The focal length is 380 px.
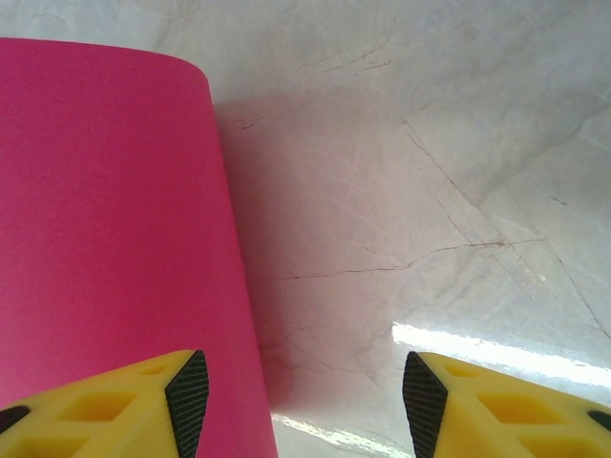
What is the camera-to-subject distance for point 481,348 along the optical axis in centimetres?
15.0

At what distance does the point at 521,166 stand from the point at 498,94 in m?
0.026

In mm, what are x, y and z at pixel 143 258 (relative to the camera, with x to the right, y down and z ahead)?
(-56, 10, 132)

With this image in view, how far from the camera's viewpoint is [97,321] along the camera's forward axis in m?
0.124

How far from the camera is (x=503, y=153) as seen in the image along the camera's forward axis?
13.0 cm

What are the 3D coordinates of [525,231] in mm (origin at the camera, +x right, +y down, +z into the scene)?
(79, 0, 132)

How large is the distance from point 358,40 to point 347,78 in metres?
0.015

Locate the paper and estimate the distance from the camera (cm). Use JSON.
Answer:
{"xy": [105, 220], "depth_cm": 12.5}

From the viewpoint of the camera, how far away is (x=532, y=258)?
0.132m

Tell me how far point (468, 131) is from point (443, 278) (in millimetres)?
58

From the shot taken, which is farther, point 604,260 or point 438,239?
point 438,239

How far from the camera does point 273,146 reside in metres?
0.183

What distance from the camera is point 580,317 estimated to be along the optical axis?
0.128 m

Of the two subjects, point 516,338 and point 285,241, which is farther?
point 285,241

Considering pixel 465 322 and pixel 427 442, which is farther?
pixel 465 322

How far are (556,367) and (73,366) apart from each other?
16.9 cm

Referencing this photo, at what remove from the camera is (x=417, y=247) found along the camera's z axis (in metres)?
0.155

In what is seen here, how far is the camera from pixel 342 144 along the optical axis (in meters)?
0.163
